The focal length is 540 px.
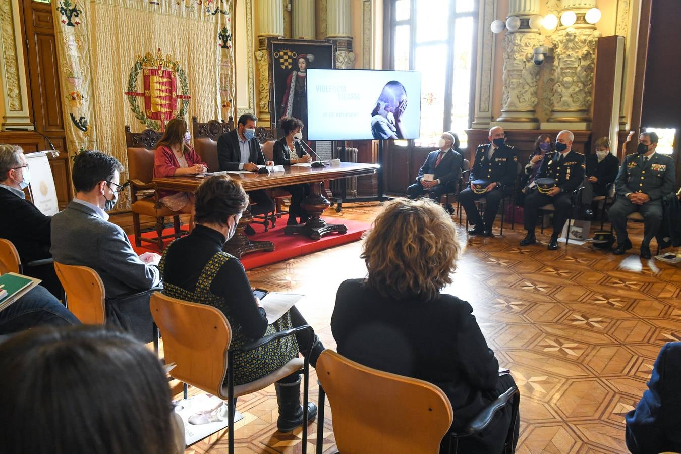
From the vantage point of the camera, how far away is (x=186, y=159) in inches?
206

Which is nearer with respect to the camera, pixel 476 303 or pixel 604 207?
pixel 476 303

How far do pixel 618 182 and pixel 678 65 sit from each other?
94.1 inches

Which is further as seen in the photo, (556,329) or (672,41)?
(672,41)

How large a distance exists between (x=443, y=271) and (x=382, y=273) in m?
0.19

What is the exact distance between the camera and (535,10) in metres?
6.52

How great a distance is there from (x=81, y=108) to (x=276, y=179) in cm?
319

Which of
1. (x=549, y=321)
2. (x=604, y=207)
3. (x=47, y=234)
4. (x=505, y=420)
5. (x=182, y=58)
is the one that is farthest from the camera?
(x=182, y=58)

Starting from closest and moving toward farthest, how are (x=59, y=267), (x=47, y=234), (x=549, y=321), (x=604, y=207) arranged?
(x=59, y=267)
(x=47, y=234)
(x=549, y=321)
(x=604, y=207)

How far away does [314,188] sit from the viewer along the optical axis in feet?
18.5

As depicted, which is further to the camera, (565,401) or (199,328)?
(565,401)

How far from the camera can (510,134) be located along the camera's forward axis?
6.87 metres

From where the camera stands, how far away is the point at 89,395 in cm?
46

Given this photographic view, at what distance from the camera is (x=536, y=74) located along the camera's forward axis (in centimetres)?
671

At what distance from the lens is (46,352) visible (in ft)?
1.53

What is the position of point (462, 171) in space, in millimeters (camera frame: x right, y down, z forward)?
(1520, -692, 6711)

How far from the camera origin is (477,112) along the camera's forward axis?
24.3 ft

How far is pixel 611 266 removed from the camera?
4906mm

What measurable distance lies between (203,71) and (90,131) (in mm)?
1825

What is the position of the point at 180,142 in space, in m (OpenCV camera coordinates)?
(-1.49, -0.79, 5.03)

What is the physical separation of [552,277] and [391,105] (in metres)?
4.04

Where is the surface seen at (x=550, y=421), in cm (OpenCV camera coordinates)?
(94, 87, 242)

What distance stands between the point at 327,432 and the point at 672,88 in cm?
654
